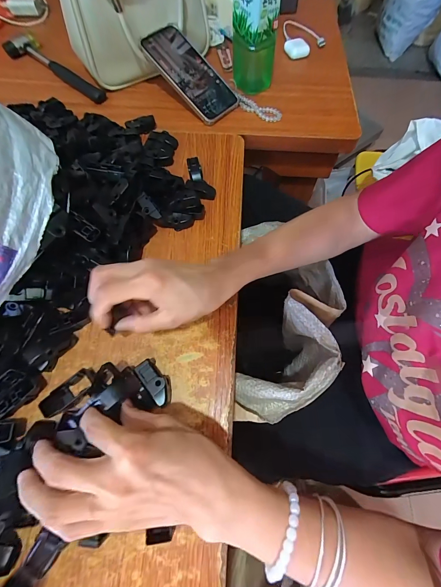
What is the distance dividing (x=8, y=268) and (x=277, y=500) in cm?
29.8

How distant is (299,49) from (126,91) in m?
0.338

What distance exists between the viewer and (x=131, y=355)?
0.328m

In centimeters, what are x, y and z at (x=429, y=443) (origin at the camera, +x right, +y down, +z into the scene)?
(17.2, 12.1, 22.0)

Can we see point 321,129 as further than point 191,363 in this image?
Yes

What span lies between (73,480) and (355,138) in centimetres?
54.9

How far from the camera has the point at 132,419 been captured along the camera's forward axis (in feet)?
0.835

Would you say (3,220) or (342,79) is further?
(342,79)

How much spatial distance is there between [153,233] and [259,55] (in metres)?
0.340

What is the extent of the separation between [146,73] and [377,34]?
1630 millimetres

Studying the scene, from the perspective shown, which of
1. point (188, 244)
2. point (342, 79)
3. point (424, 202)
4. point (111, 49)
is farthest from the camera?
point (342, 79)

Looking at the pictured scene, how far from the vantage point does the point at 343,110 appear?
1.448ft

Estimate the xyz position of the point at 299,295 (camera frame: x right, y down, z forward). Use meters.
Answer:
(0.110, 0.001, 0.368)

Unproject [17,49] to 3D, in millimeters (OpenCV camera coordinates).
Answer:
(-373, -457, 505)

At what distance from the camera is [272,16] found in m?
0.361

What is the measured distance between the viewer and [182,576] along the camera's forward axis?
10.35 inches

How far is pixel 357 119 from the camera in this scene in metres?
0.432

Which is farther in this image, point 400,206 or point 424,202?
point 400,206

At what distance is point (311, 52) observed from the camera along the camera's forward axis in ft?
1.605

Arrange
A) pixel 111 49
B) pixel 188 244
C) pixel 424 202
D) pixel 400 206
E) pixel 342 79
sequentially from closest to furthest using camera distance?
pixel 424 202 → pixel 400 206 → pixel 188 244 → pixel 111 49 → pixel 342 79

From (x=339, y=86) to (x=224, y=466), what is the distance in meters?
0.621

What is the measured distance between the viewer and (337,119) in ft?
1.422

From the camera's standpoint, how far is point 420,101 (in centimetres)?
124.8
